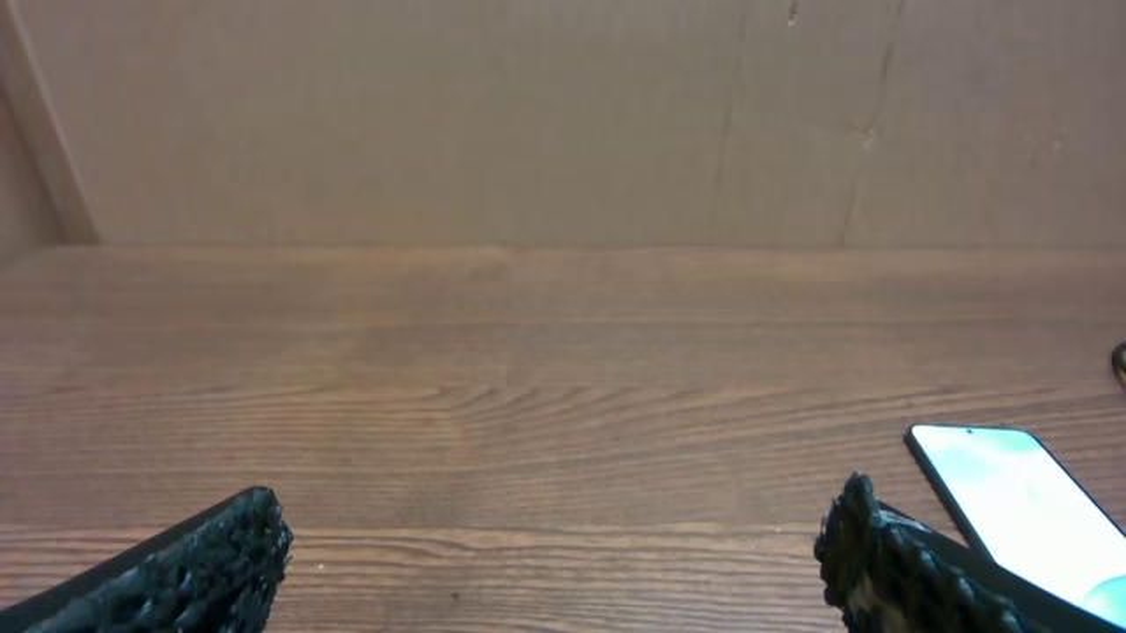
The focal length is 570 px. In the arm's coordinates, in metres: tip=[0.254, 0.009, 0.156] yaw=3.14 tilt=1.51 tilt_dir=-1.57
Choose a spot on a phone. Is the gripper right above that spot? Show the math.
Phone: at (1030, 519)
Spot straight below the gripper: below the picture
Gap right in the picture ≈ 0.247 m
Gap up in the picture ≈ 0.139 m
Picture right, in the arm's axes = (cos(yaw), sin(yaw)) = (cos(3.14), sin(3.14)) = (-1.000, 0.002)
Picture up, in the arm's axes = (-sin(yaw), cos(yaw)) = (-0.002, -1.000)
Move = gap right × picture right + gap up × picture up = 0.247 × (-1.000, 0.002) + 0.139 × (-0.002, -1.000) = (-0.247, -0.139) m
New position = tip + move = (0.254, 0.009) + (-0.247, -0.139) = (0.007, -0.130) m
Length of the move = √((-0.247)² + (-0.139)²) = 0.283 m
Lined up (within 0.02 m)? 0.283 ≥ 0.02, so no
